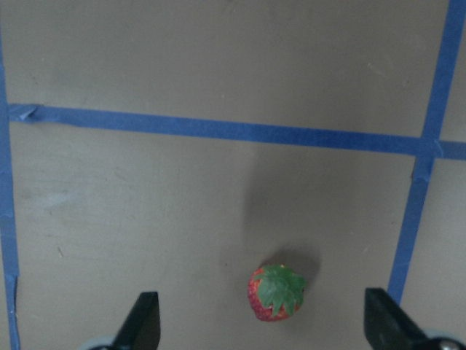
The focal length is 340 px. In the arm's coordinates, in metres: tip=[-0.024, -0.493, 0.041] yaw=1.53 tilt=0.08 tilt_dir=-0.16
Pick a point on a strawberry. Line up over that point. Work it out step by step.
Strawberry: pixel (275, 288)
Spot straight below the gripper: (255, 256)
Gap right in the image ~ 0.009 m
Gap up in the image ~ -0.008 m
Image right, in the arm's axes = (cos(yaw), sin(yaw)) = (cos(1.53), sin(1.53)) = (0.041, 0.999)
Image up, in the arm's axes = (-sin(yaw), cos(yaw)) = (-0.999, 0.041)
Move = gap right * image right + gap up * image up = 0.009 * (0.041, 0.999) + (-0.008) * (-0.999, 0.041) = (0.008, 0.009) m
Goal = tip + move = (-0.024, -0.493) + (0.008, 0.009) = (-0.016, -0.484) m
Length of the move = sqrt(0.008**2 + 0.009**2) = 0.012 m
Lined up already (within 0.02 m)? 0.012 < 0.02, so yes
